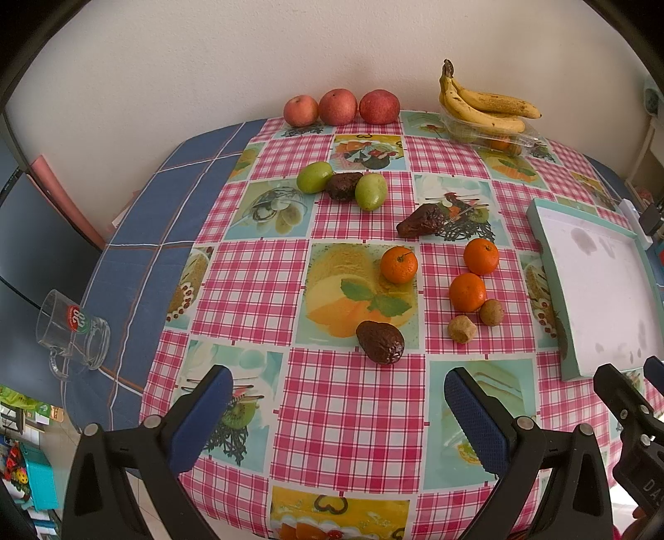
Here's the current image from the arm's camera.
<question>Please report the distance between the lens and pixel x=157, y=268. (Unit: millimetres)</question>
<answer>306 mm</answer>
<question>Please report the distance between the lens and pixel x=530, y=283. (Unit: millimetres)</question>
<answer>228 mm</answer>
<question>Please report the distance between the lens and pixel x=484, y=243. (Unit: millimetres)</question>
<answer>222 mm</answer>
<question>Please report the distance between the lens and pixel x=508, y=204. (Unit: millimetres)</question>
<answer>282 mm</answer>
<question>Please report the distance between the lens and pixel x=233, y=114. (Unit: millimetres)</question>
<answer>479 mm</answer>
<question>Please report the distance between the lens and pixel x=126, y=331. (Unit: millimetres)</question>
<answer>263 mm</answer>
